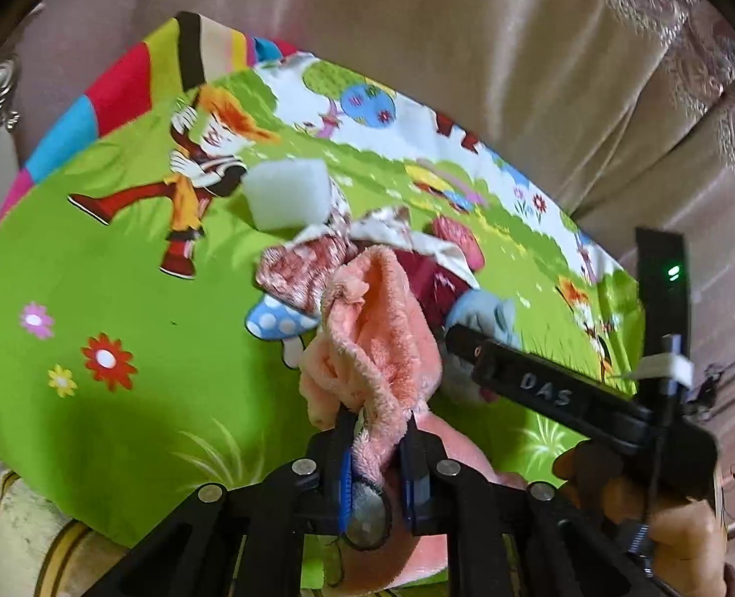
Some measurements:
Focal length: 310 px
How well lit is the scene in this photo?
The scene is lit well enough for the colours and printed figures to be seen clearly.
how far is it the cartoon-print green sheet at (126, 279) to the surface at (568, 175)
71.7 cm
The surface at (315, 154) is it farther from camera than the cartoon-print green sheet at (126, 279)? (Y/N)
Y
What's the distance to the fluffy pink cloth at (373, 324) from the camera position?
11.6 cm
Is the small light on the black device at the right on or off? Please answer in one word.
On
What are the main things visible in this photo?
The photo shows a black gripper, a fluffy pink item, a white block, assorted soft items, a hand, a green cartoon-print sheet and draped beige fabric.
